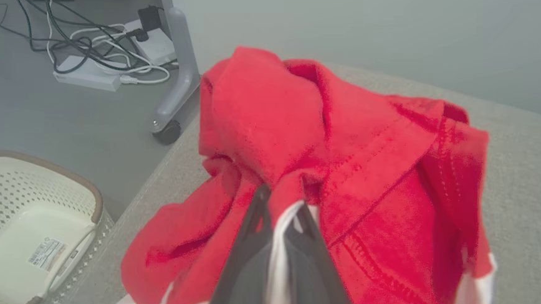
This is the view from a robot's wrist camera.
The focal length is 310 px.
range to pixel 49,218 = 23 inches
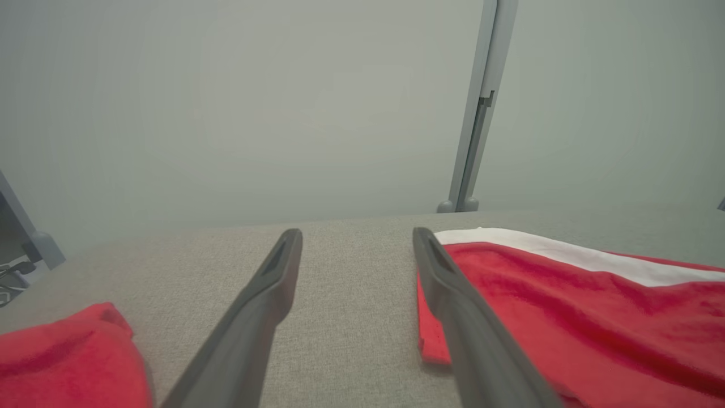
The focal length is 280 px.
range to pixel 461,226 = 15 inches
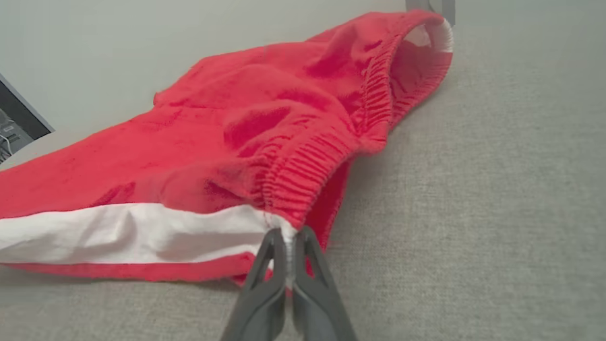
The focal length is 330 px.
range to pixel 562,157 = 6 inches
